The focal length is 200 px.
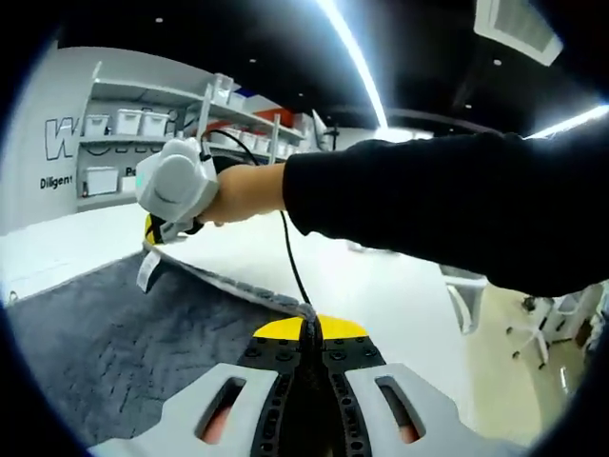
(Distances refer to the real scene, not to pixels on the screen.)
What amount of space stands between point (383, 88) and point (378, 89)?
0.354 ft

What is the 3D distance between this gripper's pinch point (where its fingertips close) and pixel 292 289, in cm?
13.8

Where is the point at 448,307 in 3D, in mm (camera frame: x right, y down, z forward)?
(201, 113, 220)

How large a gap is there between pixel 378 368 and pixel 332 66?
3635 millimetres

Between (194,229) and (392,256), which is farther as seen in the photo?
(392,256)

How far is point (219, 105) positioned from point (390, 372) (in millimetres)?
3012

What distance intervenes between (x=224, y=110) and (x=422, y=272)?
312.0 cm

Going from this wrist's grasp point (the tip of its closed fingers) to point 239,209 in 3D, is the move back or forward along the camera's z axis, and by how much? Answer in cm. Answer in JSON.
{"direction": "forward", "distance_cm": 8.1}

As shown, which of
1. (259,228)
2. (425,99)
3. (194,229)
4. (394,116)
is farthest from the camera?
(394,116)

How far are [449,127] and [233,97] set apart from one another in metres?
4.77

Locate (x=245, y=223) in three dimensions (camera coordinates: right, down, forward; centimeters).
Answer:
(-18.4, -1.4, 57.0)

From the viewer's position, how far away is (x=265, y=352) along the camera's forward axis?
0.07 meters

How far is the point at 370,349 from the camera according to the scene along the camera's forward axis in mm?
71

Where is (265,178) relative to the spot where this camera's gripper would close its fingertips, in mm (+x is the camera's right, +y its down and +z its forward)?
(-38, -99, 65)

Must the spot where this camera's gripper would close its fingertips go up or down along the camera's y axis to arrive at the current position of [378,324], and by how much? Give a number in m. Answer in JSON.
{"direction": "down", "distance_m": 0.056}

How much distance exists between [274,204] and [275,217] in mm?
501

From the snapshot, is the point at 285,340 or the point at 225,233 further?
the point at 225,233

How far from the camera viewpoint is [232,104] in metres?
2.48

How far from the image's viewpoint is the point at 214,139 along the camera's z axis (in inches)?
109.08

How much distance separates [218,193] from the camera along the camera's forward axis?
200 millimetres

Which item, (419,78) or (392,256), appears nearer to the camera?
(392,256)

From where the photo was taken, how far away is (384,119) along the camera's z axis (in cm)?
417.3

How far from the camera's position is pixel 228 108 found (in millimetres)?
2332

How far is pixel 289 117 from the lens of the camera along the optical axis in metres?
4.48

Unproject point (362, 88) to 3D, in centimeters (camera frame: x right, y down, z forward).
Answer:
(102.9, -266.4, 306.9)

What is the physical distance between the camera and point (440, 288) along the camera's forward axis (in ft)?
0.91

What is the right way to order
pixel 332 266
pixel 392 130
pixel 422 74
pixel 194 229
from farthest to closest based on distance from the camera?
pixel 392 130 > pixel 422 74 > pixel 332 266 > pixel 194 229
